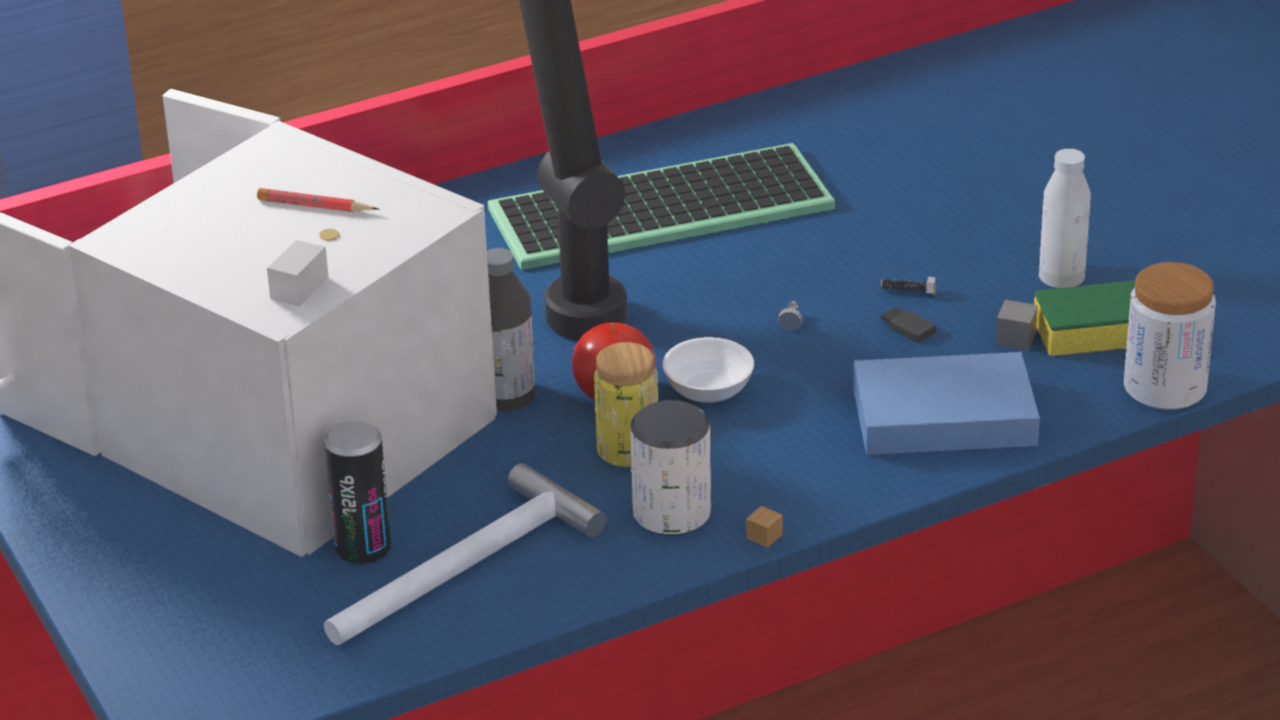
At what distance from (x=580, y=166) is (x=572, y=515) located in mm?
379

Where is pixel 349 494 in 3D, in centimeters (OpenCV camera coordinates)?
(-26.7, 12.4, 281.9)

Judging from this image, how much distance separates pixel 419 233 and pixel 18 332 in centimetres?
42.2

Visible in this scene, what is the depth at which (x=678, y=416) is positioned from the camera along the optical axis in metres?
2.866

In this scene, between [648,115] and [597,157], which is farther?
[648,115]

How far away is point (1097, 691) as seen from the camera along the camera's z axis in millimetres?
4107

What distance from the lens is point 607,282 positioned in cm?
316.2

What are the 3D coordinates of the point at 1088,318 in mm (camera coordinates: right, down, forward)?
(455, -42, 3113)

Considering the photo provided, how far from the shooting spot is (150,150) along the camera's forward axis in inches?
209.62

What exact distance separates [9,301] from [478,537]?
52.4cm

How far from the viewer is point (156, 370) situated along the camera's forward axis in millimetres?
2889

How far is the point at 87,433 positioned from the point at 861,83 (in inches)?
41.99

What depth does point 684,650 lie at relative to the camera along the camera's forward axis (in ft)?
13.119

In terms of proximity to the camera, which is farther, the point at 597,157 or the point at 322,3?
the point at 322,3

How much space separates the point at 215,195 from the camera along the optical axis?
2.950m

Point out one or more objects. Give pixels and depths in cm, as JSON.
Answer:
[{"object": "jar", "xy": [622, 397], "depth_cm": 293.1}, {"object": "bottle", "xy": [1065, 222], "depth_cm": 318.0}]

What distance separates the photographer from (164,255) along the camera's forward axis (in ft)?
9.400

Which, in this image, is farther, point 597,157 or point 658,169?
point 658,169
